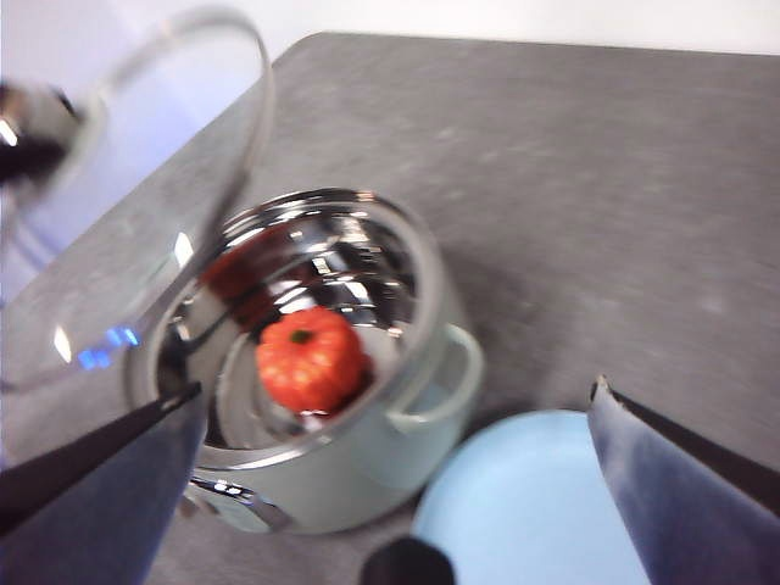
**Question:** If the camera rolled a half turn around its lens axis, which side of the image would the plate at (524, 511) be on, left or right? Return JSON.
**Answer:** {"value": "left"}

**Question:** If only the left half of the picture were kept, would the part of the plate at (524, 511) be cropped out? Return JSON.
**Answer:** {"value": "yes"}

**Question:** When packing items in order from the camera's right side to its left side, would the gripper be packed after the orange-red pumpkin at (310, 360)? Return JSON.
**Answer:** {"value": "no"}

